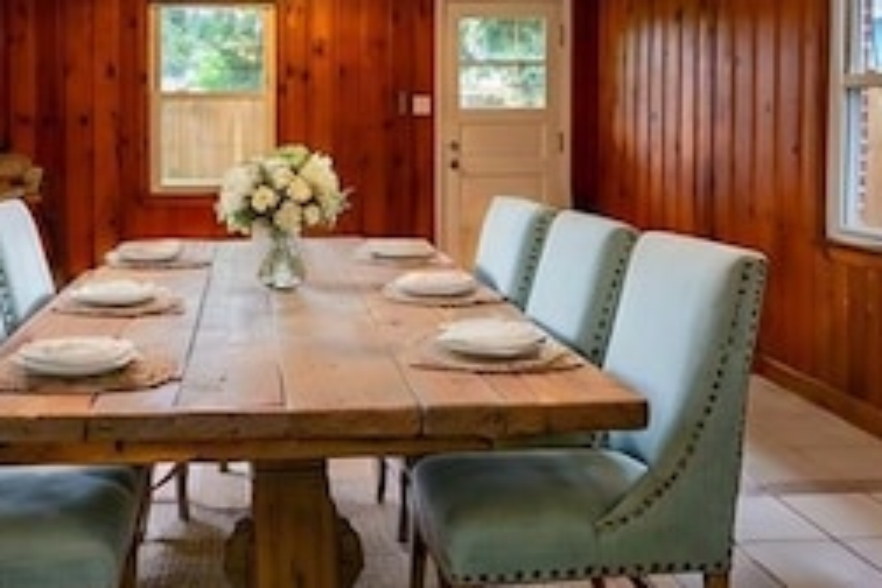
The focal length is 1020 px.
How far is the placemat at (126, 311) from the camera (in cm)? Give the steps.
Endpoints: (51, 306), (185, 306)
Physical size ≈ 32.7 cm
Size in pixels = 185 − 51 = 134 px
Distance from the camera = focal length × physical size ÷ size in pixels = 1020 × 32.7 ÷ 134 = 248.9 cm
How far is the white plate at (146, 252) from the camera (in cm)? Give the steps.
Endpoints: (109, 253), (182, 250)
Physical size ≈ 24.7 cm
Size in pixels = √((182 − 109)² + (253 − 250)²) = 73 px
Distance from the camera = focal length × physical size ÷ size in pixels = 1020 × 24.7 ÷ 73 = 345.1 cm
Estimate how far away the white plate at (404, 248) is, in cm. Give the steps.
Endpoints: (364, 249), (436, 249)
Physical size ≈ 24.4 cm
Size in pixels = 436 − 364 = 72 px
Distance from the camera = focal length × physical size ÷ size in pixels = 1020 × 24.4 ÷ 72 = 345.7 cm
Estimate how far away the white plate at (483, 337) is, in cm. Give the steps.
Endpoints: (435, 339), (546, 339)
Physical size ≈ 21.3 cm
Size in pixels = 546 − 435 = 111 px
Distance from the camera = focal length × physical size ÷ size in pixels = 1020 × 21.3 ÷ 111 = 195.7 cm
